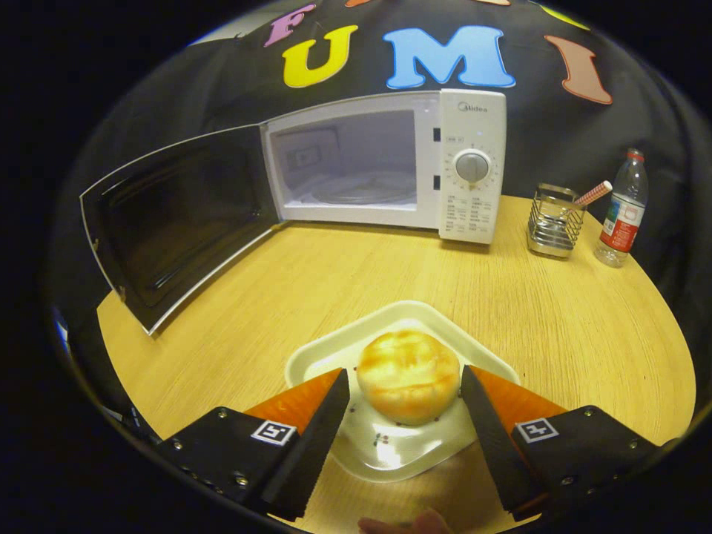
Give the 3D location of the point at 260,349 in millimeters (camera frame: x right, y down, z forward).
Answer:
(-107, 99, 235)

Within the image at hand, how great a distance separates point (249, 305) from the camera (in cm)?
29.9

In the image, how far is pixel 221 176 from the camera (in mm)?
335

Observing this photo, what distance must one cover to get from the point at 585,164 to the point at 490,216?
41.8 centimetres

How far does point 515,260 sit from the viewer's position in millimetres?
291

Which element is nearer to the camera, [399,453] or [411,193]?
[399,453]

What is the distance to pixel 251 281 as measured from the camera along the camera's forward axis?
34.7cm

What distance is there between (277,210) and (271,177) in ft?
0.246

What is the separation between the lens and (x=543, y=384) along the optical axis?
0.456 ft

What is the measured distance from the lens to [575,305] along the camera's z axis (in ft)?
0.645

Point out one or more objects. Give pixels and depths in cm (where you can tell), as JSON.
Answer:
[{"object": "wire metal holder", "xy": [554, 222]}, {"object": "glass turntable", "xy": [363, 189]}, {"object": "round golden bun", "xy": [409, 374], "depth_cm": 13.2}, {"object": "white square plate", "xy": [392, 310], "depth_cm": 23.5}, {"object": "wooden table", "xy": [370, 274], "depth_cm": 31.5}, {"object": "water bottle", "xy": [622, 211]}]

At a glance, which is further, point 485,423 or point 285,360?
point 285,360

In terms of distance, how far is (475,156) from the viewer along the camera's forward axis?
0.224 m

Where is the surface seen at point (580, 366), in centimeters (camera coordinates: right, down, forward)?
(20.6, 10.9, 13.7)

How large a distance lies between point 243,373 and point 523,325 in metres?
0.296

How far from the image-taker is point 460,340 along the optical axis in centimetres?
18.9

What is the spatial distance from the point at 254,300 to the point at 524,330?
0.327 m

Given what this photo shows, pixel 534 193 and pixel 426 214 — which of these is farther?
pixel 534 193
